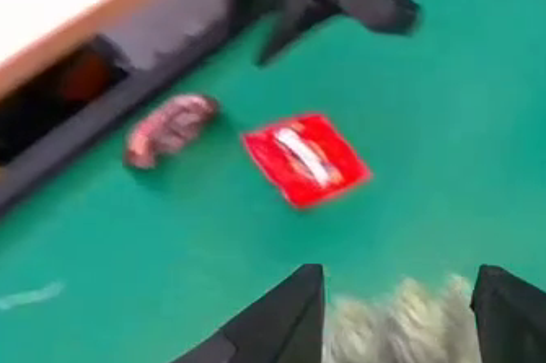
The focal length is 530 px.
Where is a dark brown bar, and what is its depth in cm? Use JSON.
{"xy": [168, 131], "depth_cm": 41.2}
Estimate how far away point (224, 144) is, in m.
0.433
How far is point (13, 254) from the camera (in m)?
0.368
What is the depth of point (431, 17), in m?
0.542
